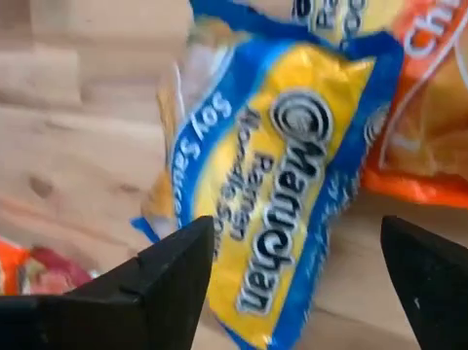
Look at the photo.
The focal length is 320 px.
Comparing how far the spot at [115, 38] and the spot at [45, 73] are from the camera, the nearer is the spot at [115, 38].
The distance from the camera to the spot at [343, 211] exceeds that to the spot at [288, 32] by 0.035 meters.
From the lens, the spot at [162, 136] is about 0.209 meters away.
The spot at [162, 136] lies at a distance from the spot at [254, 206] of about 0.104 meters.
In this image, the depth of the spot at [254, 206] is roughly 0.128 meters.
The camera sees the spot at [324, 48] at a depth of 0.110 meters.
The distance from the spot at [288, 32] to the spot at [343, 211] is 0.087 meters.
